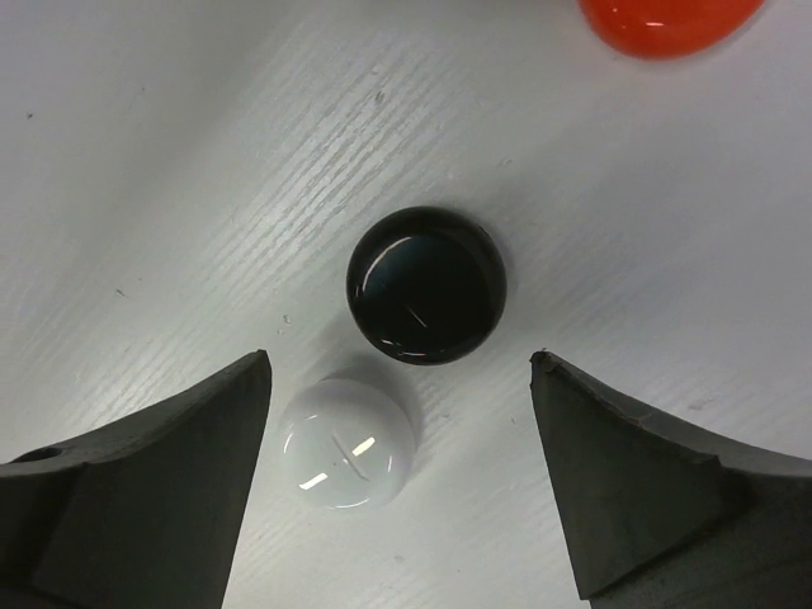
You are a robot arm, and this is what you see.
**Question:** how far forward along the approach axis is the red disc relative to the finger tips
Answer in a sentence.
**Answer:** Counting only the direction the gripper points, the red disc is ahead of the jaw tips by 4.5 cm.

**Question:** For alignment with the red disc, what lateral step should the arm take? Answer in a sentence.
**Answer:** The lateral offset of the red disc from the gripper fingertips is 6.0 cm to the right.

